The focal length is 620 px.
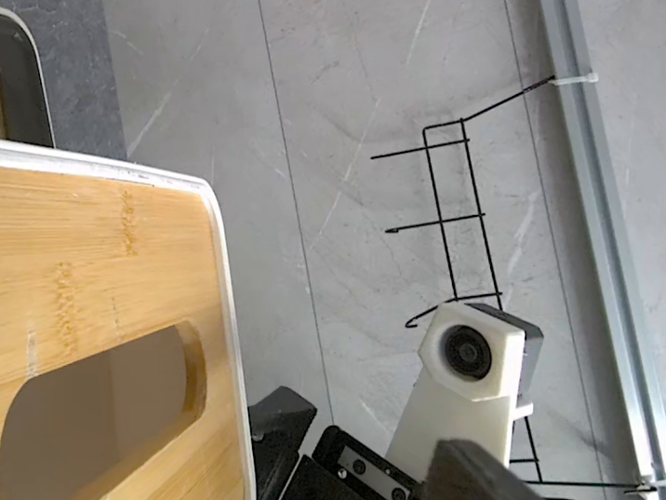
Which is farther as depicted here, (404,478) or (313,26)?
(313,26)

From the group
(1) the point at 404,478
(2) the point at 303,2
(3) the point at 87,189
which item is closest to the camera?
(3) the point at 87,189

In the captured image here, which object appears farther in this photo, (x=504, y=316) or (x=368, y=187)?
(x=368, y=187)

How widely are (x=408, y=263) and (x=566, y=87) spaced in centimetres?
22.7

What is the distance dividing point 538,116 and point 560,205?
8.5cm

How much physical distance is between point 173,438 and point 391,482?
0.510 feet

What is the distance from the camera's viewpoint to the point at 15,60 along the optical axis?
0.398m

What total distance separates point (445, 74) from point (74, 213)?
0.638 meters

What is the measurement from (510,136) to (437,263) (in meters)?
0.146

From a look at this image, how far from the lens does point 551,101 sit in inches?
28.14

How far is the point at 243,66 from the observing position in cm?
75.2

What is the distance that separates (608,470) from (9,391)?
74.8cm

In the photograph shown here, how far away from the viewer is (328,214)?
0.770m

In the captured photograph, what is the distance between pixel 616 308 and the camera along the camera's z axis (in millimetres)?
725

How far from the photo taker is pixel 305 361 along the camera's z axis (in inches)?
31.69

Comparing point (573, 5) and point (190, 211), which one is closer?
point (190, 211)

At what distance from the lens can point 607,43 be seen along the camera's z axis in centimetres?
70.4

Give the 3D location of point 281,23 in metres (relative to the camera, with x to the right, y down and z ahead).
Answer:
(-0.059, -0.252, 0.738)

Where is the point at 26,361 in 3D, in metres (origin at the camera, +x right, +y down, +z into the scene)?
(-0.059, 0.021, 0.115)

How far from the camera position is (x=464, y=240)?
0.753 m

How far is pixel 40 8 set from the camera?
555 millimetres

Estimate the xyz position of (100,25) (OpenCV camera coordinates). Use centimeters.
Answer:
(-26.8, -24.8, 68.1)

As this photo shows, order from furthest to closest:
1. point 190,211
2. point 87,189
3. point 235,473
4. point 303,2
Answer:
point 303,2, point 235,473, point 190,211, point 87,189
